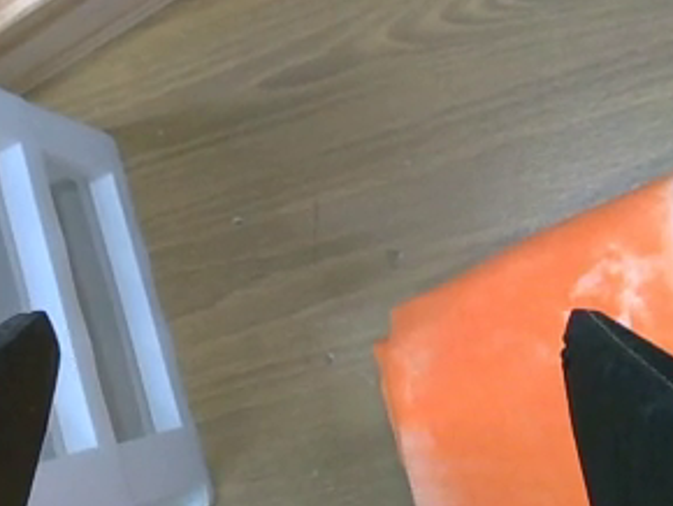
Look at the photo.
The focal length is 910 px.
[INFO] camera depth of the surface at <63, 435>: 30 centimetres
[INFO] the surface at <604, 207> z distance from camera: 31 centimetres
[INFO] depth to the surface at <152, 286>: 38 centimetres
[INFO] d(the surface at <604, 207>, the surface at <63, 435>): 20 centimetres
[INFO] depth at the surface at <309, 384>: 36 centimetres
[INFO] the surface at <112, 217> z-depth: 37 centimetres
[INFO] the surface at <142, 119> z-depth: 39 centimetres
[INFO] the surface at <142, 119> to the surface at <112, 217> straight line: 5 centimetres
